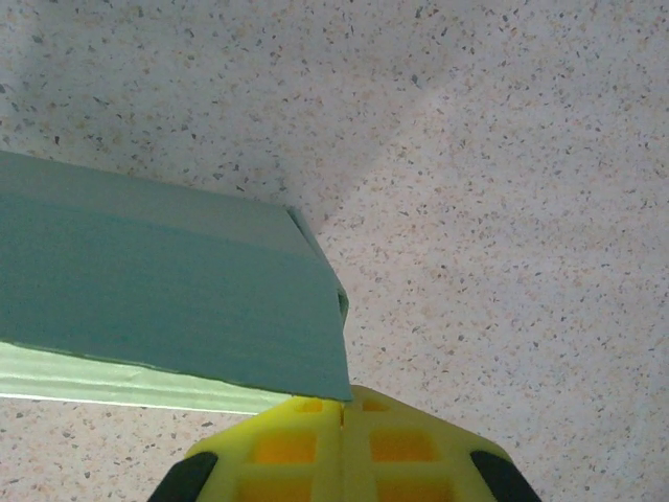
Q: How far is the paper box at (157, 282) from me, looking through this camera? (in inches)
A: 3.4
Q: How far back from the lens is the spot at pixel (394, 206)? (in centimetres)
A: 21.8
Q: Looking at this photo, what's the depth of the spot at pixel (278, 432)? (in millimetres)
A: 72
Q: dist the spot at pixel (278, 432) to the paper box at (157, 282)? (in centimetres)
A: 4.0
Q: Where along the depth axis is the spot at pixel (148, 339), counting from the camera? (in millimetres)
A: 75
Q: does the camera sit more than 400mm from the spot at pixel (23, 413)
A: Nope.
